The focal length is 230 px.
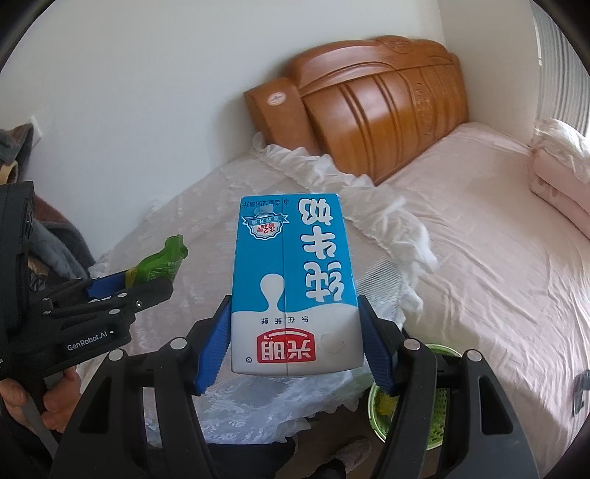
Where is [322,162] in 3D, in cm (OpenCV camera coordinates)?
(5.9, -17.2, 46.4)

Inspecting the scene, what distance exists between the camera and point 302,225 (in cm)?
11.6

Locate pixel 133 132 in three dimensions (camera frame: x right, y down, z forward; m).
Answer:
(-0.462, -0.316, 0.475)

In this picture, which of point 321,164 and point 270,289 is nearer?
point 270,289

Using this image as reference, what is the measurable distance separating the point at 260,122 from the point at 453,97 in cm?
116.6

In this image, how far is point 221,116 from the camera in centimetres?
59.2

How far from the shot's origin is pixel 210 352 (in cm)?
7.4

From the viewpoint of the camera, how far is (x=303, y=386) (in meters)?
0.338

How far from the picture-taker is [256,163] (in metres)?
0.598

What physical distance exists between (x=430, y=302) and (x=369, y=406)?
317mm

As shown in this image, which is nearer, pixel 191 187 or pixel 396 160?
pixel 191 187

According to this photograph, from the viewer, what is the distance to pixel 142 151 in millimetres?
519

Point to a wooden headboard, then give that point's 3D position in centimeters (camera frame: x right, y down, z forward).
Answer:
[380, 100], at (31.9, -53.1, 68.1)

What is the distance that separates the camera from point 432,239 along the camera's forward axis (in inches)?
25.12

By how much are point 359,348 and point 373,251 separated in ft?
0.799

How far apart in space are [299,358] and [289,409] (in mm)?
452

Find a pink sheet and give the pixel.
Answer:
(498, 258)

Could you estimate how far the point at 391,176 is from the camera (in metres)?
0.878

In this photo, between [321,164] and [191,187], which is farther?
[191,187]
